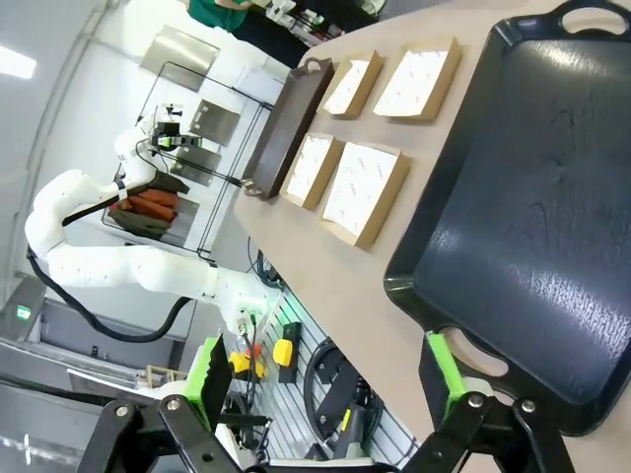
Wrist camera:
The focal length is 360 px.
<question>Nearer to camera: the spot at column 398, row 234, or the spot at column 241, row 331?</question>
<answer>spot at column 398, row 234</answer>
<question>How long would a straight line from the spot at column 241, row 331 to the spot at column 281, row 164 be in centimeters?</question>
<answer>48.2</answer>
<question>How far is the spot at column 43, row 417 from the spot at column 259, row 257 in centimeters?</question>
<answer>292.4</answer>
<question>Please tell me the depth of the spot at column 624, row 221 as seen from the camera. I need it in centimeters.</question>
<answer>21.4</answer>
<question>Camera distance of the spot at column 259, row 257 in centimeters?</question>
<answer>106.1</answer>
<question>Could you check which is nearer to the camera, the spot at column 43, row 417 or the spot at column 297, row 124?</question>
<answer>spot at column 297, row 124</answer>
